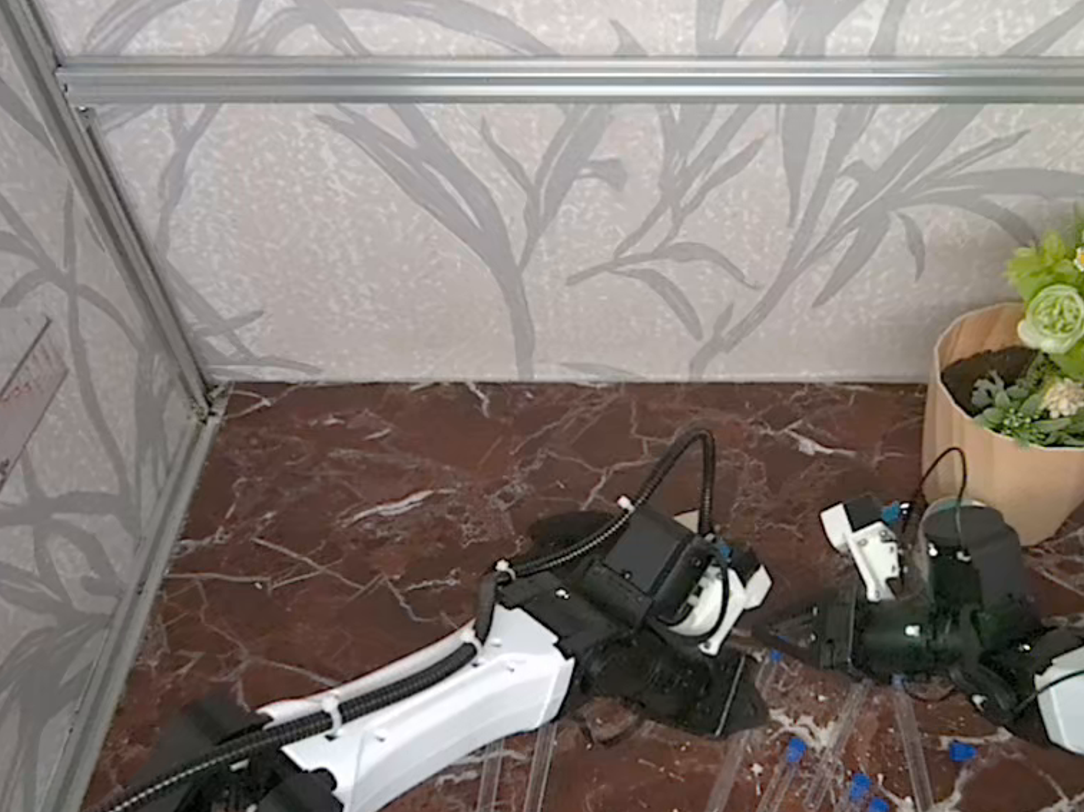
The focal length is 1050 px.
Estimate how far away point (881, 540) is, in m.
0.85
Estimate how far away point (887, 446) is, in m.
1.18
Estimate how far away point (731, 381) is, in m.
1.26
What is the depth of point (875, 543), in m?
0.85
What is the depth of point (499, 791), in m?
0.91
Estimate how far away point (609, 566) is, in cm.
69.5
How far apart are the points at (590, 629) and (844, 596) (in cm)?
24.5
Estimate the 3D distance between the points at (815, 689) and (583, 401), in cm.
44.1
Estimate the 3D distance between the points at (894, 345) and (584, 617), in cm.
72.9
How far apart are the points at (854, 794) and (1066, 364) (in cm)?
41.4
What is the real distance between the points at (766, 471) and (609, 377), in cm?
23.4
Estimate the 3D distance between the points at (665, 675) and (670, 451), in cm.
15.5
